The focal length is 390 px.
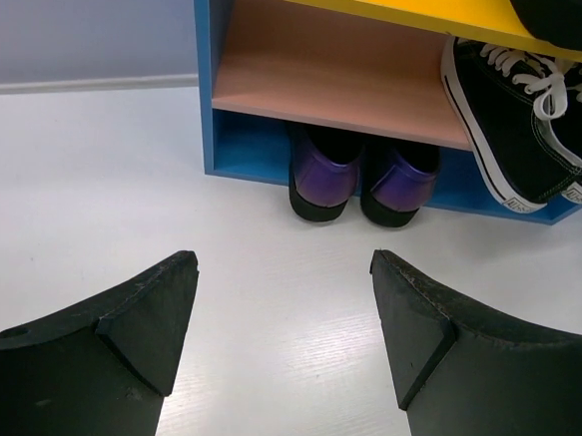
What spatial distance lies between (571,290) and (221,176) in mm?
498

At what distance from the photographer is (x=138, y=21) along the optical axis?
49.6 cm

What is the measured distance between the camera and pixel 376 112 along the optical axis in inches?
16.35

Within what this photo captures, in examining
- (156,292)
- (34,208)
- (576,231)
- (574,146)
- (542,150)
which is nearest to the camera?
(156,292)

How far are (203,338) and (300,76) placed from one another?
0.302 meters

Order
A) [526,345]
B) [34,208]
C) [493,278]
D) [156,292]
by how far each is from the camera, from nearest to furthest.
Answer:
[526,345] → [156,292] → [34,208] → [493,278]

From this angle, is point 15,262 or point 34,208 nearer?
point 15,262

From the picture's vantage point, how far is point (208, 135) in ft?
1.433

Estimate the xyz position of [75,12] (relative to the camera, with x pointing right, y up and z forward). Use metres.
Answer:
(-0.259, 0.247, 0.468)

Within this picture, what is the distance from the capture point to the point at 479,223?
546mm

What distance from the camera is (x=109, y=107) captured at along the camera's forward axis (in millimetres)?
536

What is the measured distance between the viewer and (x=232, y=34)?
1.422 feet

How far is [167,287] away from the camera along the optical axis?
12.8cm

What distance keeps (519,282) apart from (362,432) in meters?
0.290

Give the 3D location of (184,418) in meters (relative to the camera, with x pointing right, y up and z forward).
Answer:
(-0.105, -0.197, 0.383)

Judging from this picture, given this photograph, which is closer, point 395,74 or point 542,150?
point 542,150

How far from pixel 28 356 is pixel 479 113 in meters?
0.430

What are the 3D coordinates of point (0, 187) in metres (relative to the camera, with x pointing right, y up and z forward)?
(-0.342, 0.036, 0.461)

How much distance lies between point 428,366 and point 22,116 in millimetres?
587

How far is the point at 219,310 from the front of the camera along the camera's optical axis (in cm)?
43.6

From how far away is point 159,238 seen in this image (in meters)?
0.463

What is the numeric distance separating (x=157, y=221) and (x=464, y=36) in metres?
0.374

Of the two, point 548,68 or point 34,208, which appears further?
point 34,208
